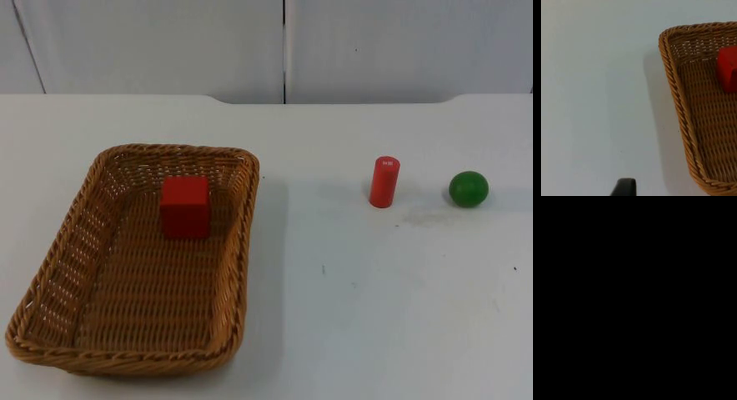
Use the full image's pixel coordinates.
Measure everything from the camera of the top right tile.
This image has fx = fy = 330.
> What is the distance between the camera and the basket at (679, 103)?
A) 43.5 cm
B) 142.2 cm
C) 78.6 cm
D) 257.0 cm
A)
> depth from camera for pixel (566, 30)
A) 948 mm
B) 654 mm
B)
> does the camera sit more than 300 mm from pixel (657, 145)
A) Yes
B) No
A)
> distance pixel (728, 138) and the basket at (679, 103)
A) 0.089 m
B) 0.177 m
A)
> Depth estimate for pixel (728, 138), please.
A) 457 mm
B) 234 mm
A)
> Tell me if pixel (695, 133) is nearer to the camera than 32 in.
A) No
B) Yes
B)
